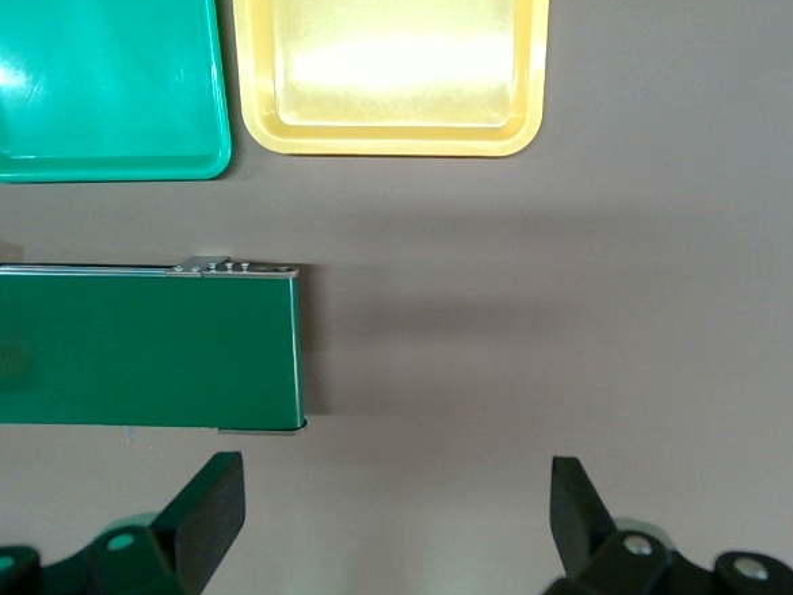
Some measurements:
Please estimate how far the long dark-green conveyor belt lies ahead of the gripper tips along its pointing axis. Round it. The long dark-green conveyor belt is 0.31m ahead.
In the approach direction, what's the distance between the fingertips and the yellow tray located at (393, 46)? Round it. 0.33m from the fingertips.
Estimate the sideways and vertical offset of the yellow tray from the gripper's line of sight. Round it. Move 0.02m left and 0.23m up to align with the yellow tray.
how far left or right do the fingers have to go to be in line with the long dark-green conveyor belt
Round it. That's 0.26m left.
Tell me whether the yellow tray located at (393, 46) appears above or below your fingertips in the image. The yellow tray located at (393, 46) appears above the fingertips in the image.
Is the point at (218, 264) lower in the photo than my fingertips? No.
